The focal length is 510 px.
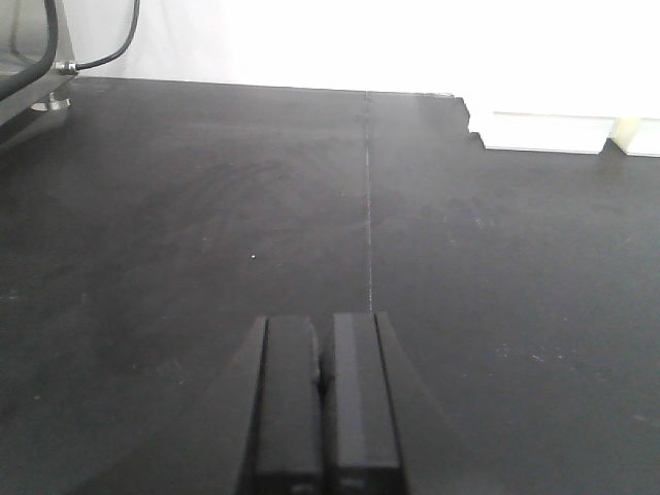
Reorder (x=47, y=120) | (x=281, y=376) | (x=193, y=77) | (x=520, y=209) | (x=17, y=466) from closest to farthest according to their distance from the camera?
(x=281, y=376) → (x=17, y=466) → (x=520, y=209) → (x=47, y=120) → (x=193, y=77)

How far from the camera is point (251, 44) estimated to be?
767mm

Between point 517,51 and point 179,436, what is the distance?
30.61 inches

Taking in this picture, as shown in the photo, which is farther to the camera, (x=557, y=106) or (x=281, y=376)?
(x=557, y=106)

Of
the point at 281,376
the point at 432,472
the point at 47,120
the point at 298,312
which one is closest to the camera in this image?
the point at 432,472

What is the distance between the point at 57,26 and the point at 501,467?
0.672 metres

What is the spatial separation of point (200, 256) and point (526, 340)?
0.805ft

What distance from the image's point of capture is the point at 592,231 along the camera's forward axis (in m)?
0.452

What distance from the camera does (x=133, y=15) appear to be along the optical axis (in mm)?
739

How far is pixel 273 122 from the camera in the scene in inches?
25.67

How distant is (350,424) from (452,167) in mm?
501

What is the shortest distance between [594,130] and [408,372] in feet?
1.893

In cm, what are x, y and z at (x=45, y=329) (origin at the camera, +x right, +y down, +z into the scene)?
(-17.7, 6.8, 33.3)

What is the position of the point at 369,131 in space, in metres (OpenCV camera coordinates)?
(0.064, -0.117, 0.632)

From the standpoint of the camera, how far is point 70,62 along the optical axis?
0.658 metres

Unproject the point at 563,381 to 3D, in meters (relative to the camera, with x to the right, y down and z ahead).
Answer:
(0.148, 0.094, 0.309)

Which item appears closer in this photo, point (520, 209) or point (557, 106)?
point (520, 209)

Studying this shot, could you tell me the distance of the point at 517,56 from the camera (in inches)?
28.84

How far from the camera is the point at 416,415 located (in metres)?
0.075

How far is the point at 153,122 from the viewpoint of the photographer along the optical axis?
25.20 inches

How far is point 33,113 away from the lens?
650 mm

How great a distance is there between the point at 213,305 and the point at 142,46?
1.881 feet

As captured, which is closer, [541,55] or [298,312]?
[298,312]
